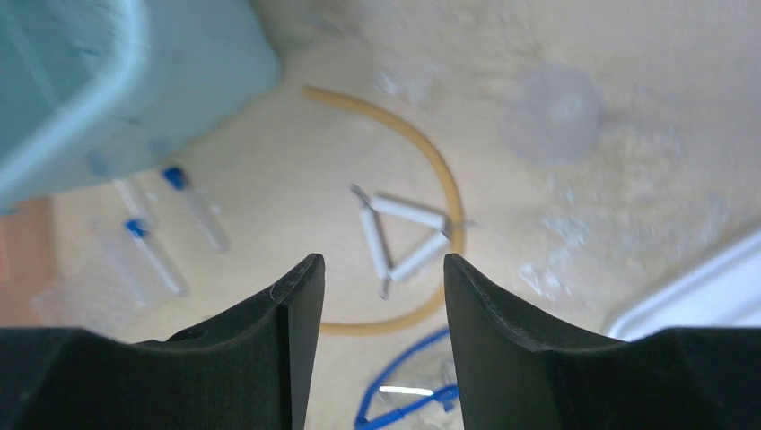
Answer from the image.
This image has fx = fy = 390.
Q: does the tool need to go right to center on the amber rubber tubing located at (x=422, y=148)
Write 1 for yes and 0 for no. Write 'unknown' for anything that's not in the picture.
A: 1
